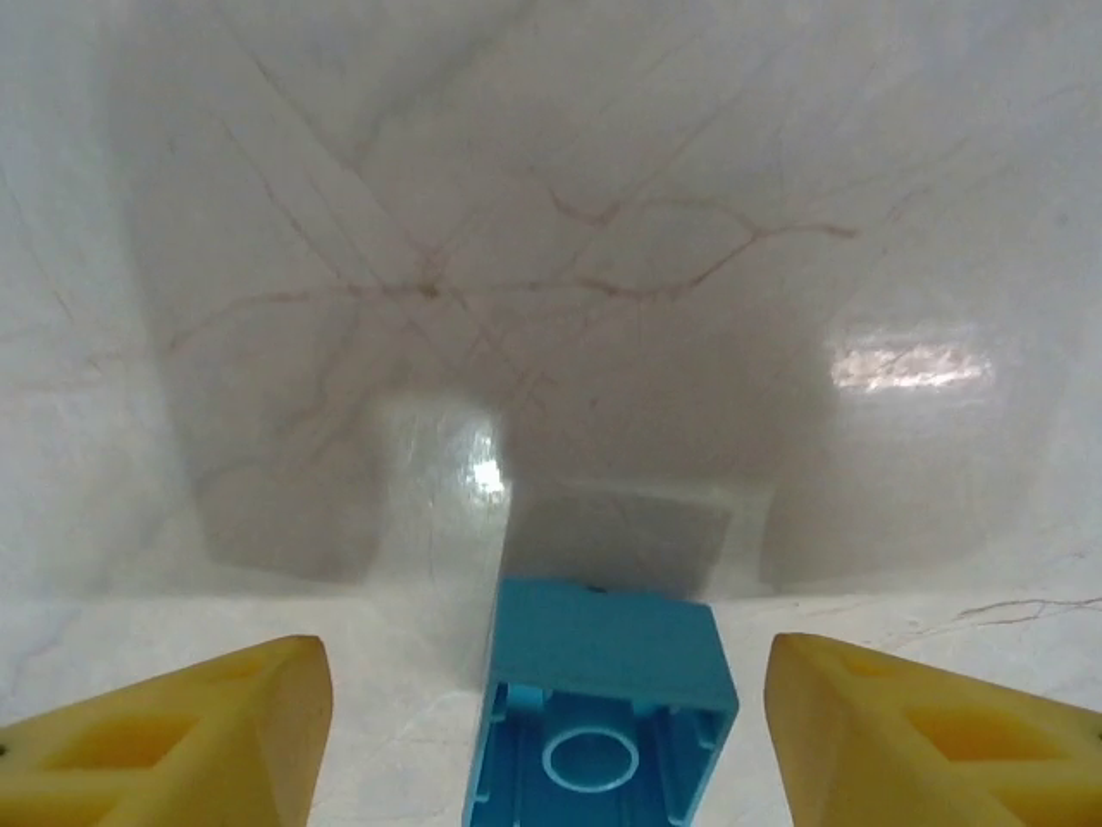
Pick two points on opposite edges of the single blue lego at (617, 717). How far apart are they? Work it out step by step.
Actual size ≈ 3.1 cm
Edges: (487, 700), (729, 733)
Size in the image = √((729 - 487)² + (733 - 700)²) = 244 px
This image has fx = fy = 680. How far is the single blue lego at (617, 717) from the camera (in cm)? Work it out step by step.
Depth = focal length · actual size / size in the image = 680 · 3.1 / 244 = 8.6 cm
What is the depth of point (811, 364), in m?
0.088
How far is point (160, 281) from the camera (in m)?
0.084
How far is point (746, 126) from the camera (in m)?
0.075
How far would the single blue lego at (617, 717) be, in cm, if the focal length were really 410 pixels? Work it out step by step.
Depth = focal length · actual size / size in the image = 410 · 3.1 / 244 = 5.2 cm
